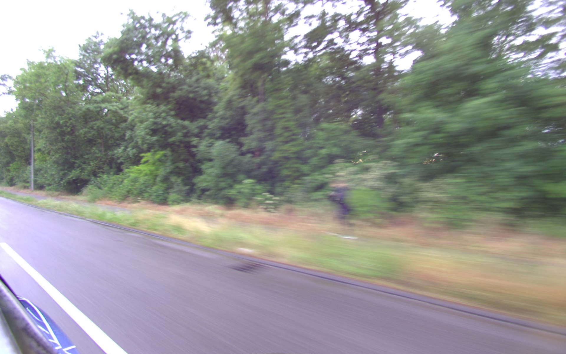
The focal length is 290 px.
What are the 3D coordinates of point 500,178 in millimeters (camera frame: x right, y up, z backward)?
(6490, -73, -8590)

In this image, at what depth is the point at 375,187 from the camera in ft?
40.9

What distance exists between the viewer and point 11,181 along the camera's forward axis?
209 ft

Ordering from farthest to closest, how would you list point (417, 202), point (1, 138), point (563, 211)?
1. point (1, 138)
2. point (417, 202)
3. point (563, 211)

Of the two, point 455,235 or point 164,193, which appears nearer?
point 455,235

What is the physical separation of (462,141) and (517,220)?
279 centimetres

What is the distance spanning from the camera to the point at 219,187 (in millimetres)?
16491

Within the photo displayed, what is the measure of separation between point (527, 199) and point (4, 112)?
268 feet

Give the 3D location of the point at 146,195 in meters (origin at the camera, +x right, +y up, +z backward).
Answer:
(-9.19, -1.30, -20.45)

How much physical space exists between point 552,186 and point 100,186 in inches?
1222

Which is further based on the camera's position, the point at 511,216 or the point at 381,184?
the point at 381,184

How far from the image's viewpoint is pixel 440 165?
1304cm

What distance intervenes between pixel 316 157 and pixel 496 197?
966cm

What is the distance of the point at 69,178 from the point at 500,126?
3841 centimetres

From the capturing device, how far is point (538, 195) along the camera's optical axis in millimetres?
8391

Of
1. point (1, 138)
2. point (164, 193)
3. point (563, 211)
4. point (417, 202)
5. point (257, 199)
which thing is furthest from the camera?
point (1, 138)

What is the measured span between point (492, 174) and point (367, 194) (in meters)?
4.01

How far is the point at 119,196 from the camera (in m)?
23.0

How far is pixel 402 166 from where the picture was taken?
576 inches

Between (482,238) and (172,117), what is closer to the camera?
(482,238)

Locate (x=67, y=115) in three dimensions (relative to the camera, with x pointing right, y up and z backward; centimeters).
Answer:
(-2379, 663, -3312)

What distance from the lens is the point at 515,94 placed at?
979cm

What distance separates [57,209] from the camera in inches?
706
